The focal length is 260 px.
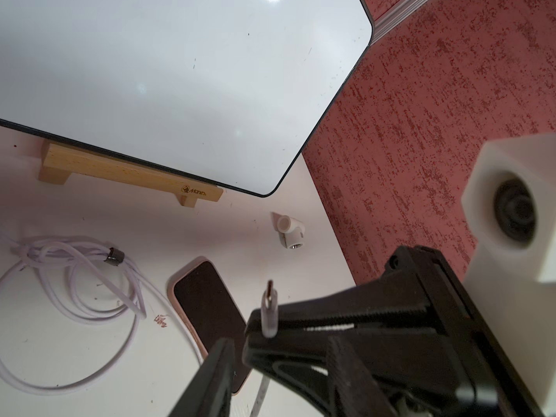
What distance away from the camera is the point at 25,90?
0.670 ft

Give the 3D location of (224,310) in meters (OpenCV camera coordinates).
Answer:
(-0.071, 0.129, 0.356)

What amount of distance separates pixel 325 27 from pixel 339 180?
534 mm

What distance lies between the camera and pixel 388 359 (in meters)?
0.108

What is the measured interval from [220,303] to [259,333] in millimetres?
250

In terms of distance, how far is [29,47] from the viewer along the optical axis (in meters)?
0.191

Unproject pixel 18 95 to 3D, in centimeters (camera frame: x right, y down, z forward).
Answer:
(-20.2, -8.2, 20.4)

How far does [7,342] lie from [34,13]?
0.226m

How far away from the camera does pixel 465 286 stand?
0.137m

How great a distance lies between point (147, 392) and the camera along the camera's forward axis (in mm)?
260

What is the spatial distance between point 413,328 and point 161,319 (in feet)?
0.883

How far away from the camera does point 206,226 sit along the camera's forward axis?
0.401 m

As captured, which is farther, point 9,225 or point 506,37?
point 506,37

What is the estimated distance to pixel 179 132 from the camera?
0.984ft

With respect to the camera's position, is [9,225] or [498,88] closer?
[9,225]

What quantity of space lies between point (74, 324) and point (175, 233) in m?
0.141

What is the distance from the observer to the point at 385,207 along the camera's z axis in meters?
0.754

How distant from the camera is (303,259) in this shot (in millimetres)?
577

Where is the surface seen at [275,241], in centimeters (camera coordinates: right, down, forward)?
(-0.4, 6.2, 52.4)

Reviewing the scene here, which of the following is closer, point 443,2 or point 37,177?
point 37,177

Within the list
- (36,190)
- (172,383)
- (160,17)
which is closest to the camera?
(160,17)

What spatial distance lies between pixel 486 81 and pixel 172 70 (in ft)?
2.394

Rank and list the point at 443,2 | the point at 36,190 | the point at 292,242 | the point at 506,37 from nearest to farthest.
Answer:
the point at 36,190, the point at 292,242, the point at 506,37, the point at 443,2
